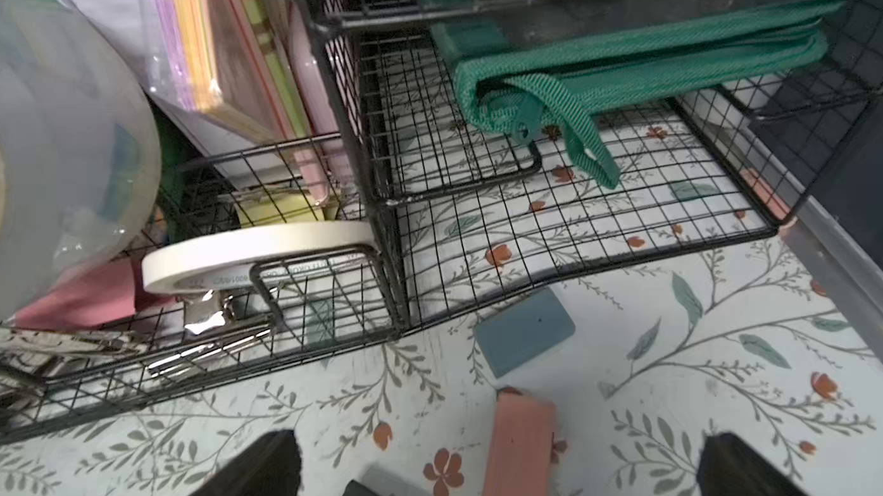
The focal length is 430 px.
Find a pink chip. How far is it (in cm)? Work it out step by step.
Position in the image: (519, 471)
Edges: (488, 457), (550, 466)
Size in the image = √((550 − 488)² + (466 − 457)²) = 63 px
Physical size ≈ 2.4 cm
Depth = focal length × physical size ÷ size in the image = 430 × 2.4 ÷ 63 = 16.4 cm
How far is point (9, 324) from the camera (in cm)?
17.1
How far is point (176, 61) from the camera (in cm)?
13.5
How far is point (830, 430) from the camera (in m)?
0.183
